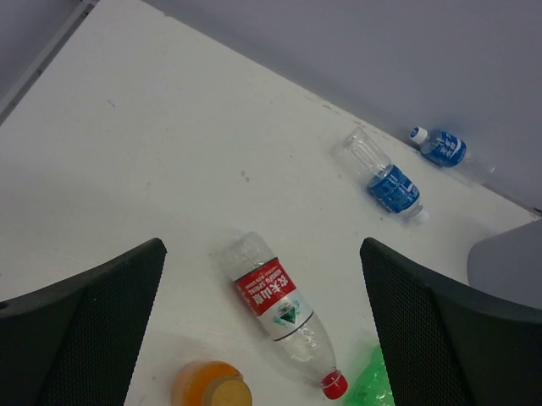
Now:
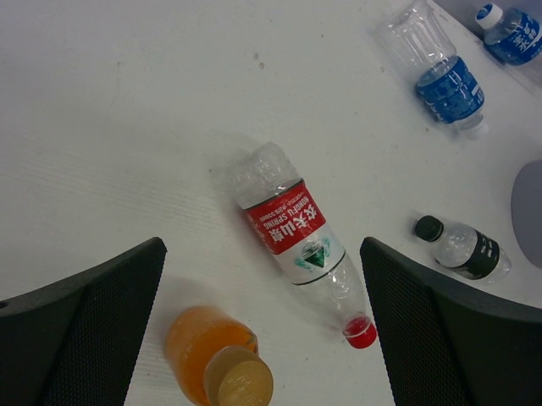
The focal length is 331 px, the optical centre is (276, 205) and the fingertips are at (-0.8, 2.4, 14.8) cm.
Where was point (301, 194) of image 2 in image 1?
[275, 267]
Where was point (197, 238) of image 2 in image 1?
[198, 306]
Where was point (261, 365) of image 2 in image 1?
[243, 385]
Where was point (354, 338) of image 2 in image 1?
[327, 389]
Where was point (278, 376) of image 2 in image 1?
out of view
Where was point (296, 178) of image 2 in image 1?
[272, 256]
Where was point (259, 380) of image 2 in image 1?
[241, 395]
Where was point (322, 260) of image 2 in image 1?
[293, 317]
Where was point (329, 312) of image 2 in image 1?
[307, 366]
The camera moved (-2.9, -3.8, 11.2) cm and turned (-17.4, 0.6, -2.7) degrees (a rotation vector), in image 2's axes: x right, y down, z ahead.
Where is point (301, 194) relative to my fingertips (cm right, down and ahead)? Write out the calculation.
Match in image 1: (275, 267)
Lens distortion: small
Without the rotation = (275, 267) rotated by (17.4, -0.6, 2.7) degrees = (271, 165)
Shift in x = 271 − 301 = -30 px
Pixels from centre = 271 − 276 = -5 px
Depth = (focal length × move right − pixels from centre × move ahead) / shift = (331 × (-2.9) − (-5) × 11.2) / (-30) = (-959.9 − (-56)) / (-30) = -903.9 / (-30) = 30.1 cm
Right of the camera = (x − centre x) × depth / focal length = (301 − 276) × 30.1 / 331 = 2.3 cm
Down from the camera = (y − centre y) × depth / focal length = (194 − 205) × 30.1 / 331 = -1.0 cm
From the fingertips = (right, down, depth) − fingertips = (2.3, -1.0, 30.1) − (-0.8, 2.4, 14.8) = (3.1, -3.4, 15.3) cm
Would the fingertips close on that exact spot? no
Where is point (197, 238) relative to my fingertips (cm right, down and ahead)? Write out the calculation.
Match in image 1: (198, 306)
Lens distortion: small
Without the rotation = (198, 306) rotated by (17.4, -0.6, 2.7) degrees = (196, 199)
Shift in y = 199 − 238 = -39 px
Pixels from centre = 199 − 205 = -6 px
Depth = (focal length × move down − pixels from centre × move ahead) / shift = (331 × (-3.8) − (-6) × 11.2) / (-39) = (-1257.8 − (-67.2)) / (-39) = -1190.6 / (-39) = 30.5 cm
Right of the camera = (x − centre x) × depth / focal length = (197 − 276) × 30.5 / 331 = -7.3 cm
Down from the camera = (y − centre y) × depth / focal length = (238 − 205) × 30.5 / 331 = 3.0 cm
From the fingertips = (right, down, depth) − fingertips = (-7.3, 3.0, 30.5) − (-0.8, 2.4, 14.8) = (-6.5, 0.6, 15.7) cm
Would the fingertips close on that exact spot? no
